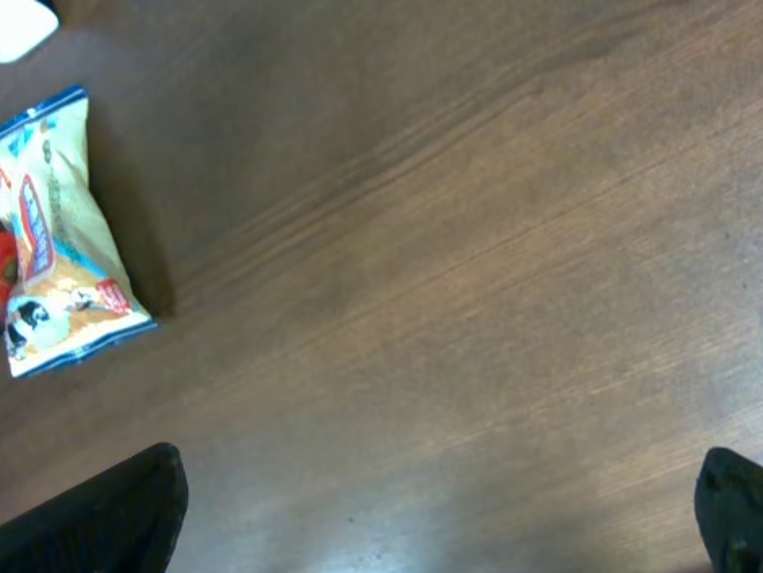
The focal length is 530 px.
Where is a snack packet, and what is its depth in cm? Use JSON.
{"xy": [77, 314], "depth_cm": 41.4}
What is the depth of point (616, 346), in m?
0.317
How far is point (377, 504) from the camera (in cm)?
37.8
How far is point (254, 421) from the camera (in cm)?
41.1
